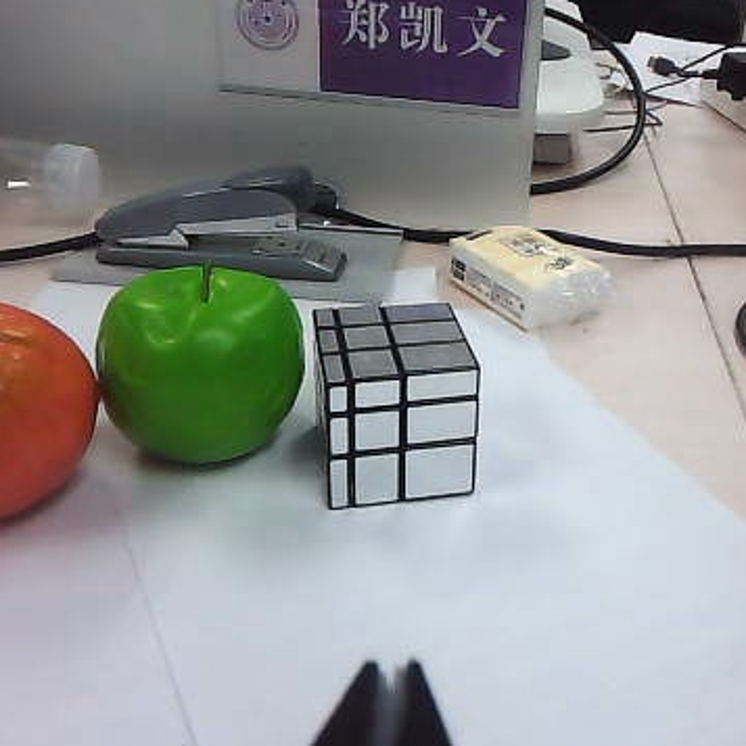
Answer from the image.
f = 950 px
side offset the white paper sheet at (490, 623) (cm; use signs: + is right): +1.0
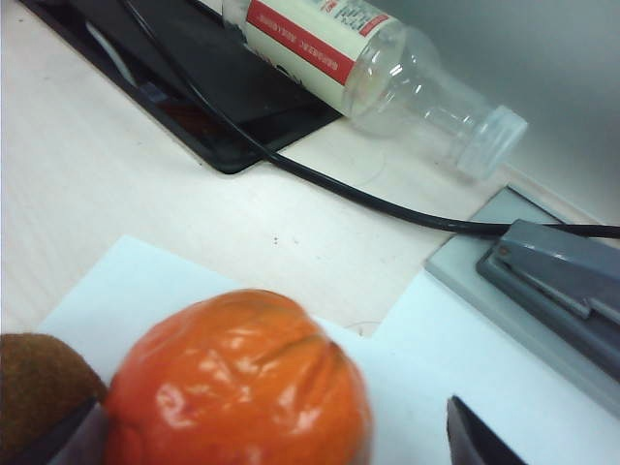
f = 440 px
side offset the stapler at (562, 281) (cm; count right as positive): +11.8
